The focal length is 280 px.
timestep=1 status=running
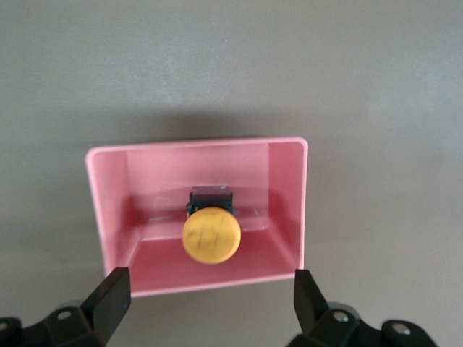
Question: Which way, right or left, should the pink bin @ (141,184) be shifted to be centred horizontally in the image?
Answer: right

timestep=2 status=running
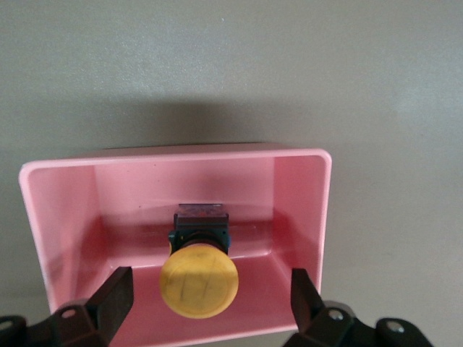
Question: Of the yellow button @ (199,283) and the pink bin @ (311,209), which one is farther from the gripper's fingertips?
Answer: the pink bin

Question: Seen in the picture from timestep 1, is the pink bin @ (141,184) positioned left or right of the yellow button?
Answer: left

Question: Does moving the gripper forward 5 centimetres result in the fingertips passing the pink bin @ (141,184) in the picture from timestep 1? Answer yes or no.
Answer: no

